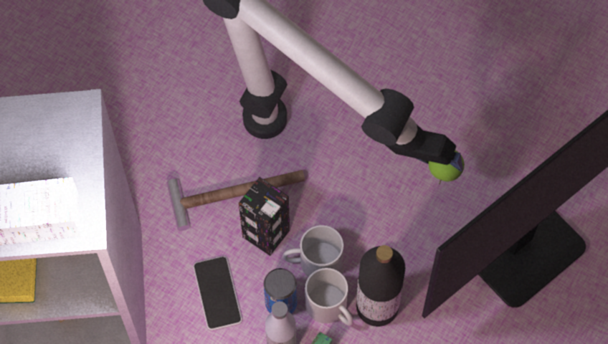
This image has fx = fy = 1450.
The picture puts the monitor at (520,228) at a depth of 2.82 m.
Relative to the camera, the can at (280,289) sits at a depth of 2.88 m.
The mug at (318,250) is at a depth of 3.04 m.
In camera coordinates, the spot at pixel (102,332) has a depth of 2.95 m.
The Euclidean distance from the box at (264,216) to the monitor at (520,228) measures 0.50 m.
